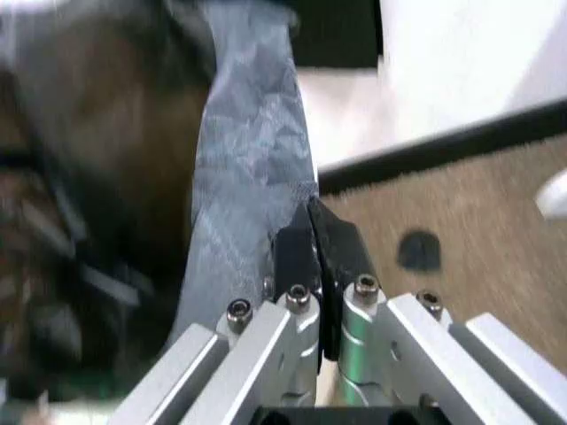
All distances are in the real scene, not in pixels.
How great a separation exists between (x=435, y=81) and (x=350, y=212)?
0.198 m

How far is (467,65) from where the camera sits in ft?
1.324

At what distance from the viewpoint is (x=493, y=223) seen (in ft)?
1.367

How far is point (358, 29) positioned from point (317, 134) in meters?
0.168

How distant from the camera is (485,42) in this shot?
15.16 inches

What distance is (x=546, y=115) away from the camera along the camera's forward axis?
442mm

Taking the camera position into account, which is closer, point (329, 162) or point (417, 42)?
point (417, 42)

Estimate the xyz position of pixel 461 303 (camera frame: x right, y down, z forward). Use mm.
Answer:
(241, 90, 381)

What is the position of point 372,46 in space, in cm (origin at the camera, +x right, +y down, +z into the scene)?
(10.4, -14.1, 32.2)

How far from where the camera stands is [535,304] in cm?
35.3

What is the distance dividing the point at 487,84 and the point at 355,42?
241 mm

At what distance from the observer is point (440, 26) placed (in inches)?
14.72

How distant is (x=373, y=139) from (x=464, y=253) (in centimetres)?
18.6

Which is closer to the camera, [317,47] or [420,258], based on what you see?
[317,47]

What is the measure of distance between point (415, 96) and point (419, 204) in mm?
130

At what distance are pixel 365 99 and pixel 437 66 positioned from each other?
102mm

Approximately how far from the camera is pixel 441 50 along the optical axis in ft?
1.286

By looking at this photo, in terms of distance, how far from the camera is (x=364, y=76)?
414mm

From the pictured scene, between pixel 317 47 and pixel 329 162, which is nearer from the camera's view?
pixel 317 47

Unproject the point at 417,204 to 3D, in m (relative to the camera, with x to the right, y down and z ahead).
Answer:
(0.226, -0.011, 0.473)

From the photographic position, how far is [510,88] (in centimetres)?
42.3
